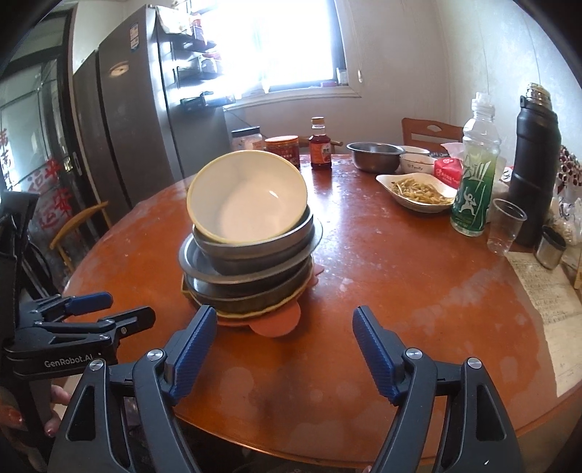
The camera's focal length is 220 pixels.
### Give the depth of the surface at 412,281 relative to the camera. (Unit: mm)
I'd estimate 236 millimetres.

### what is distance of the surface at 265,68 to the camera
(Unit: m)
1.184 metres, roughly.

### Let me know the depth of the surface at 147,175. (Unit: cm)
Roughly 100.7 centimetres.

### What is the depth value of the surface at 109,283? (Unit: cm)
About 29.4 centimetres.

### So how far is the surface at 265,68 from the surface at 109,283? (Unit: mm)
approx 1596 millimetres

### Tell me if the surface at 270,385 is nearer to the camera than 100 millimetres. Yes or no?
No.

